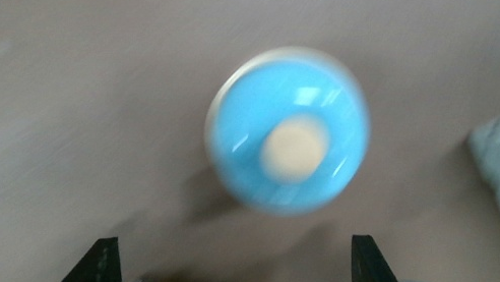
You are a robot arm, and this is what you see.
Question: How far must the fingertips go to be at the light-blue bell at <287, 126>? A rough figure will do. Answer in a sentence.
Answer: The Euclidean distance from the gripper fingertips to the light-blue bell at <287, 126> is 0.06m.

